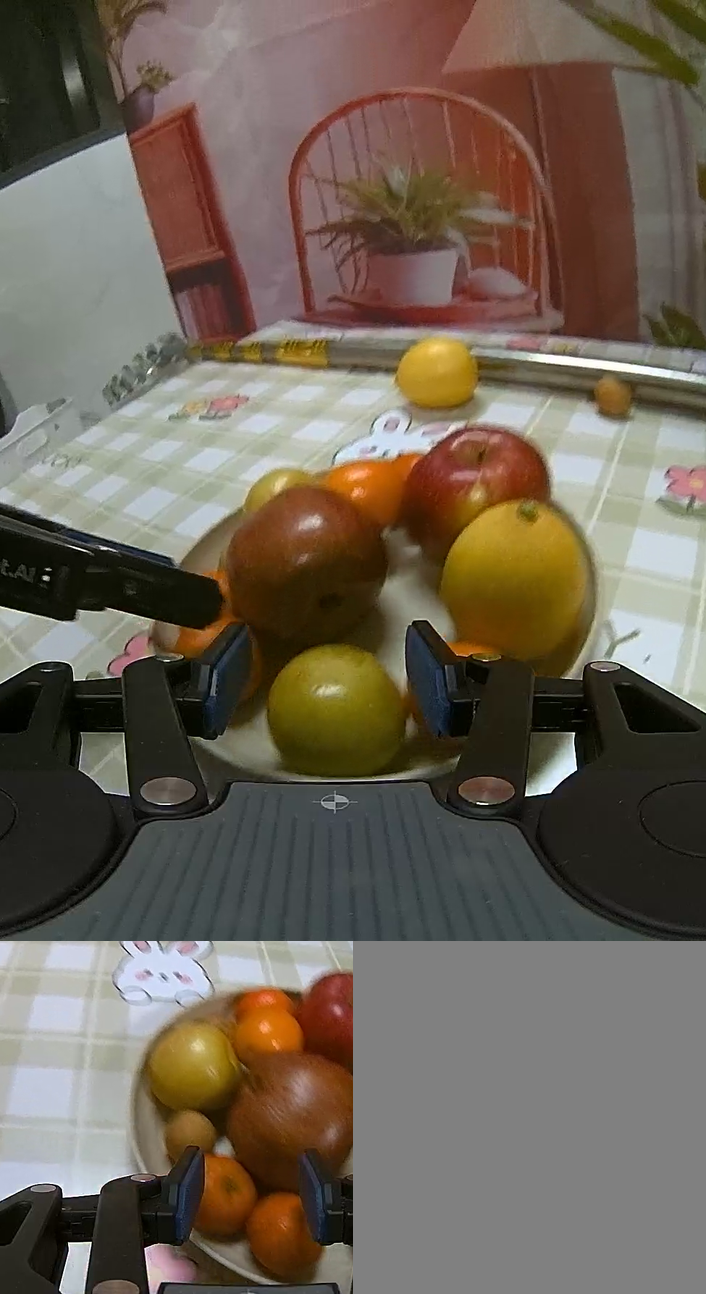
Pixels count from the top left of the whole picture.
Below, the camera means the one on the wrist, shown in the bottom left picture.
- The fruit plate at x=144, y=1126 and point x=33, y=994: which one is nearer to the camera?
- The fruit plate at x=144, y=1126
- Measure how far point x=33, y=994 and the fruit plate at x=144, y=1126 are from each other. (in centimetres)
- 12.8 cm
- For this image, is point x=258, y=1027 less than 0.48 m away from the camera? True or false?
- True
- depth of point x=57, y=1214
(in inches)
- 3.7 in
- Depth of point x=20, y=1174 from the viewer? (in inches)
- 8.0 in
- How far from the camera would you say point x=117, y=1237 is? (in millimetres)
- 83 mm
